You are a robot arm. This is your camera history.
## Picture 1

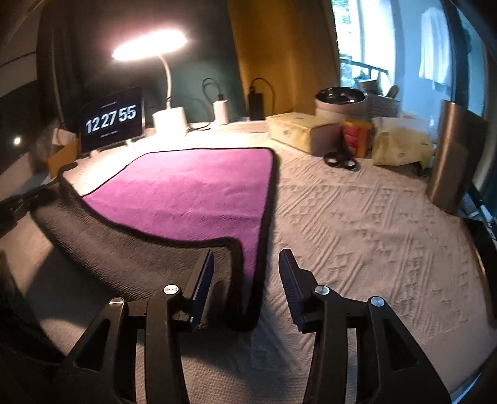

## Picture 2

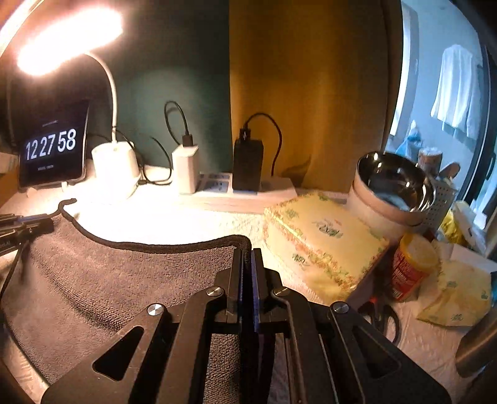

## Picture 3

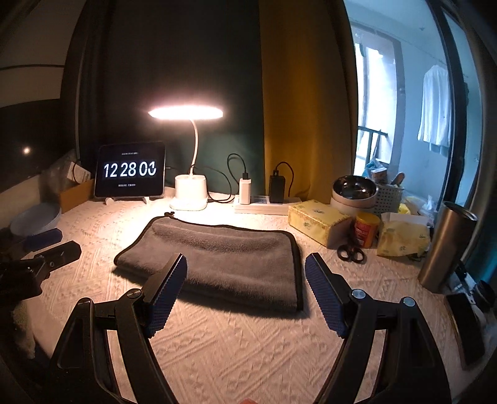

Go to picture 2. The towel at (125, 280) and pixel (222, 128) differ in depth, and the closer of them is the towel at (125, 280).
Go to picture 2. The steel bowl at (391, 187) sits 8 in from the camera.
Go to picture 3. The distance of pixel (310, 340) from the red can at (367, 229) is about 10 in.
